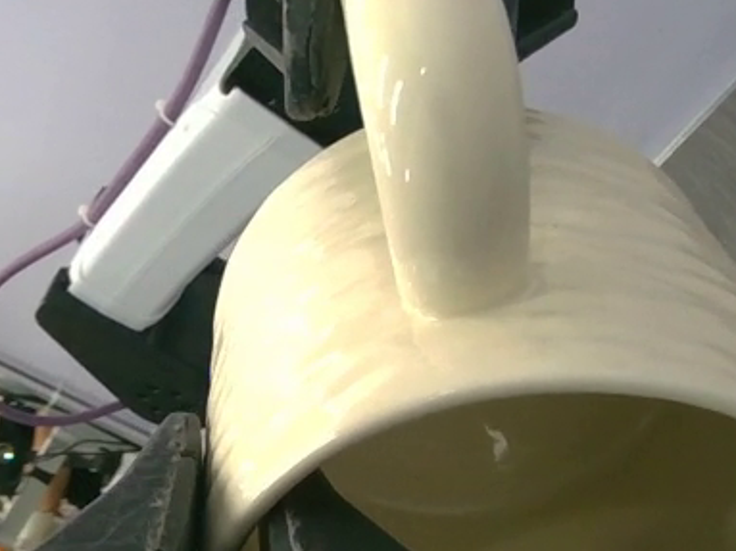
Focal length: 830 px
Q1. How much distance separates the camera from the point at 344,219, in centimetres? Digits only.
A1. 12.3

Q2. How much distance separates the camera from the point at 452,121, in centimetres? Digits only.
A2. 9.0

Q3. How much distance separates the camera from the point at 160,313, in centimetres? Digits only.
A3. 43.5

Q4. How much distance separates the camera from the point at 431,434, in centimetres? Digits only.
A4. 16.8

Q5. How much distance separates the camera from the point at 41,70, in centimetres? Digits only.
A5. 76.3

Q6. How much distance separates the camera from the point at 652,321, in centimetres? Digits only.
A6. 9.8

